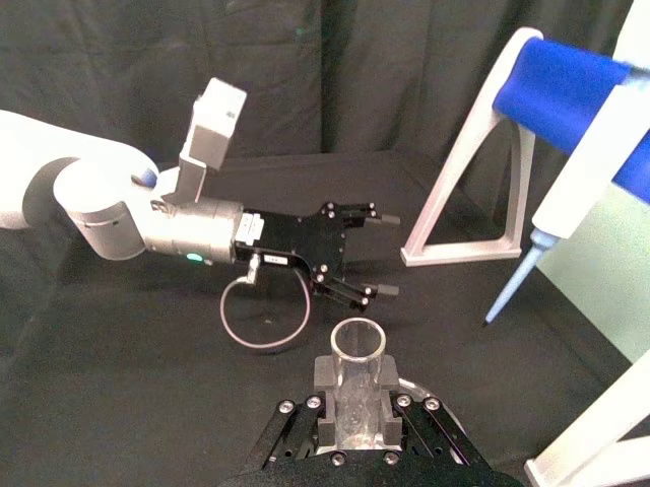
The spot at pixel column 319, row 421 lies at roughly 14.3 cm from the camera.
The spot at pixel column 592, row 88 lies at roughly 29.7 cm from the camera.
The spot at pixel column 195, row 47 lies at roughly 63.3 cm from the camera.
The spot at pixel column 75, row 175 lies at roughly 32.5 cm from the camera.
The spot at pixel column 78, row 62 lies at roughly 63.1 cm from the camera.
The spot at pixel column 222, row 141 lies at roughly 24.5 cm from the camera.
